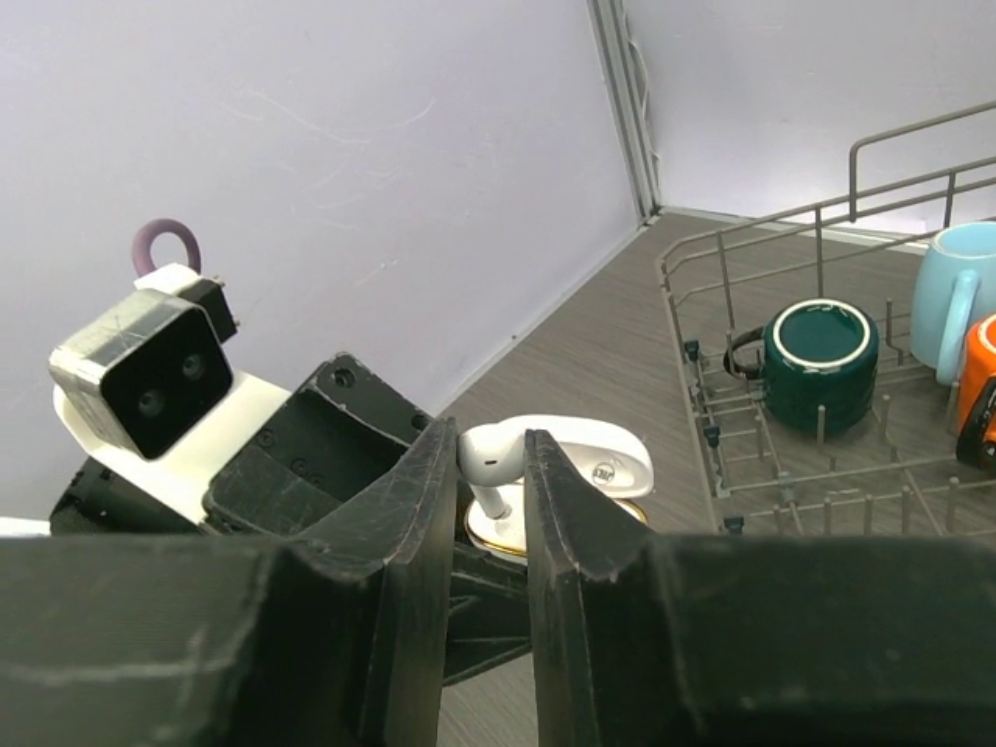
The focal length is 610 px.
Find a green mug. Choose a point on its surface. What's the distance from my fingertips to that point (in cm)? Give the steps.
Where the fingertips would meet: at (488, 446), depth ≈ 14.9 cm
Green mug: at (820, 343), depth ≈ 47.3 cm
Forward = object depth - fingertip depth = 47.3 - 14.9 = 32.4 cm
Right of the fingertips ≈ 25.3 cm
Down from the fingertips ≈ -4.1 cm
Total distance = √(forward² + right² + down²) = √(32.4² + 25.3² + (-4.1)²) = 41.3 cm
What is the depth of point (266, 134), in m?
0.60
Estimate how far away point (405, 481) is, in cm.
10.4
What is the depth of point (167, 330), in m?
0.18
